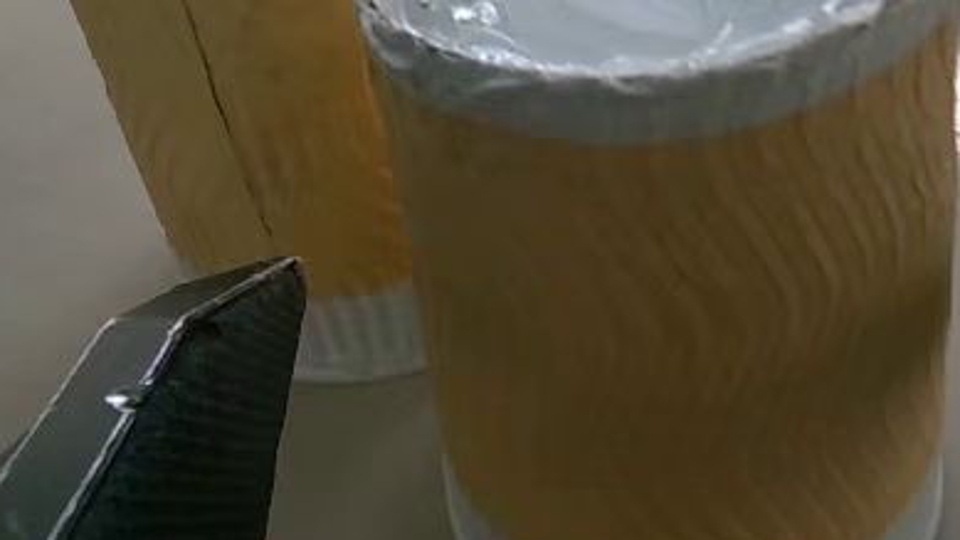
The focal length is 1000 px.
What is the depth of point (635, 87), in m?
0.075
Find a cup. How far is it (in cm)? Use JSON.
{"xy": [660, 16], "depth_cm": 8.2}
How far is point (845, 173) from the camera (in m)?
0.082
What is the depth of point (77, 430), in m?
0.066
